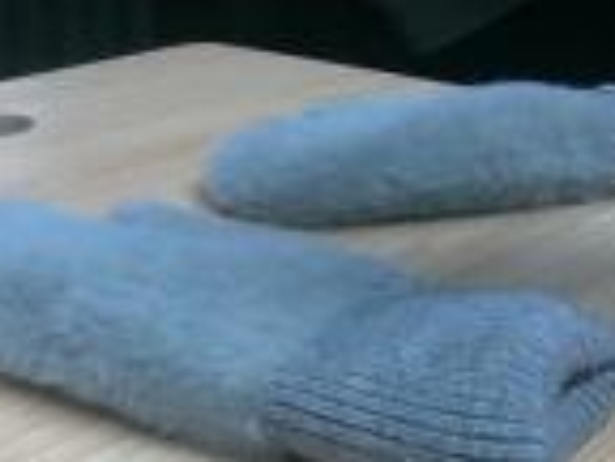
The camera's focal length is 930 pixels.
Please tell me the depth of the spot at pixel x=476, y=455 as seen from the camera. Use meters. around 0.20 m
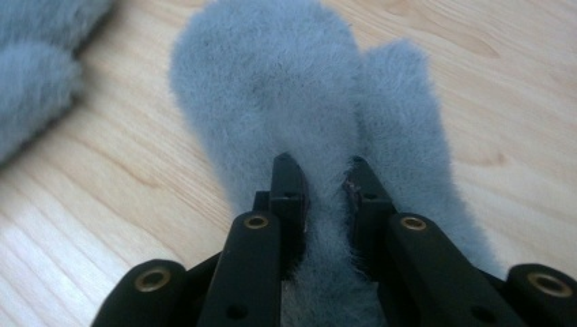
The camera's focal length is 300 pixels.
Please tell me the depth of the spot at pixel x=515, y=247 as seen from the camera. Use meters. around 0.12 m
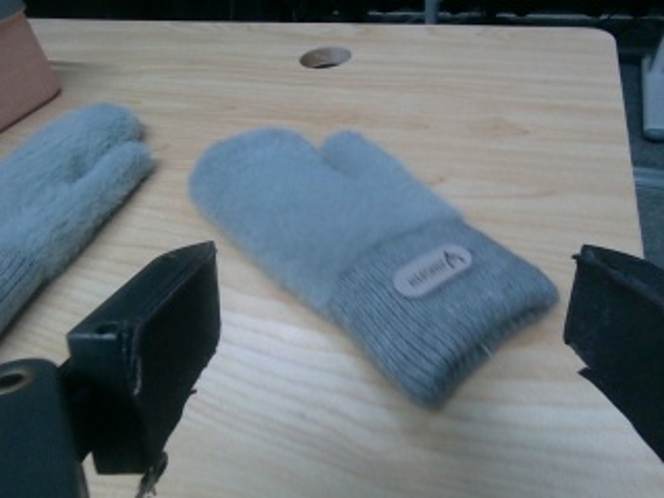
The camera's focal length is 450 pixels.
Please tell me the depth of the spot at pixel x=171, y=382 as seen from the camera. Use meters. around 0.08 m
